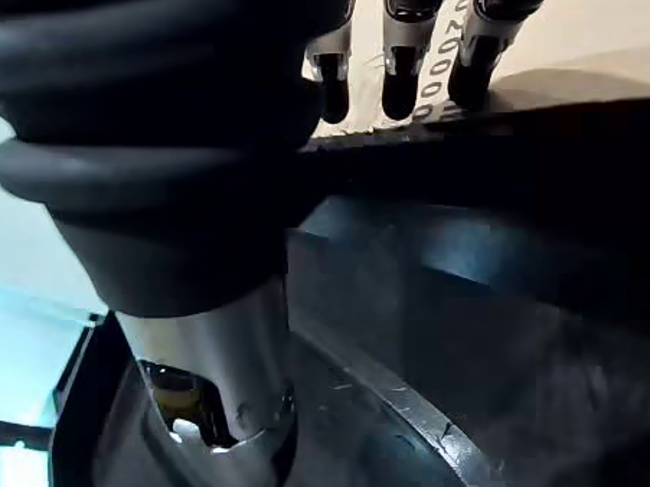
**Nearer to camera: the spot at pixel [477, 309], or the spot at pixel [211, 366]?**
the spot at pixel [211, 366]

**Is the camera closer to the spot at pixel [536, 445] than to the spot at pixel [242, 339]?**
no

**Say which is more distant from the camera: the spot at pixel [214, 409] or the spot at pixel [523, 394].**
the spot at pixel [523, 394]

